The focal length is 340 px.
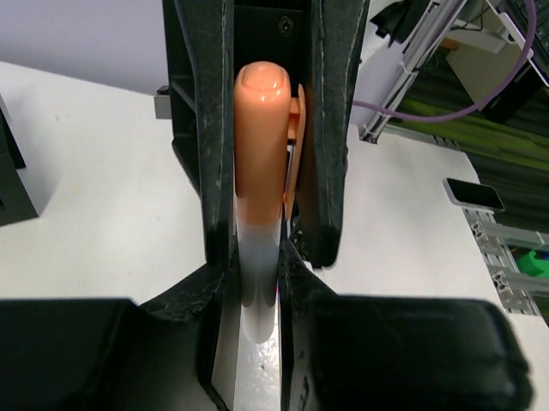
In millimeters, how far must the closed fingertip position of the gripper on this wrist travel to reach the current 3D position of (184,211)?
431

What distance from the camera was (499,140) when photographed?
2.863 metres

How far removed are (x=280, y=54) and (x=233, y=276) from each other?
8.4cm

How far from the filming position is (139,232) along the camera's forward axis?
50.9 cm

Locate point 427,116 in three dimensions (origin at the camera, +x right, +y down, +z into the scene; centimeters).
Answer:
(126.3, -76.5, 276.3)

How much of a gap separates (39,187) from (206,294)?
21.45 inches

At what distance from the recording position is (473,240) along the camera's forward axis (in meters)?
0.714

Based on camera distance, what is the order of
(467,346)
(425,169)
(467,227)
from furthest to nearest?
(425,169), (467,227), (467,346)

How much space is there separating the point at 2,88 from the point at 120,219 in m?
0.357

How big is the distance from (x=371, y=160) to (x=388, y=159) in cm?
5.1

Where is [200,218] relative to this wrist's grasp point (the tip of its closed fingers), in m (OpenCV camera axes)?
(-0.116, 0.000, 0.406)

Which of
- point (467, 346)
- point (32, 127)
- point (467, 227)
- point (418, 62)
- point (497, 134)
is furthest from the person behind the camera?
point (497, 134)

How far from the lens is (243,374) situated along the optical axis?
3.64 inches

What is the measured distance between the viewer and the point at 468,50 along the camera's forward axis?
3.280 meters

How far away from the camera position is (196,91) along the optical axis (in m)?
0.081

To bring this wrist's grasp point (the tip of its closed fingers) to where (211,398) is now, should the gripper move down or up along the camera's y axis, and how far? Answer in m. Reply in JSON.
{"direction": "down", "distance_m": 0.020}

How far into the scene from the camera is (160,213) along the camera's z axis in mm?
539

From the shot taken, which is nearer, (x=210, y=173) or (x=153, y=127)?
(x=210, y=173)

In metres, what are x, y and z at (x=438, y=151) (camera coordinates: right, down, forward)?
(0.431, -0.149, 0.879)

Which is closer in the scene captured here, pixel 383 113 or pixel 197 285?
pixel 197 285

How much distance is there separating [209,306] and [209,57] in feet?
0.195

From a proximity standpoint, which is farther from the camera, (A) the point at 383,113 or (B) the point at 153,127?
(A) the point at 383,113

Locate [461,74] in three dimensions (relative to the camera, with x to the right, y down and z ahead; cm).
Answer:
(187.7, -134.2, 334.1)

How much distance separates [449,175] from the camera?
831mm

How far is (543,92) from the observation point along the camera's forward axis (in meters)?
3.888

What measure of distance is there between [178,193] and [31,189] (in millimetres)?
215

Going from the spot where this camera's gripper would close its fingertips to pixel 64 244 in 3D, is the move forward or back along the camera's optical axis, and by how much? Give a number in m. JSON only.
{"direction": "forward", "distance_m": 0.316}
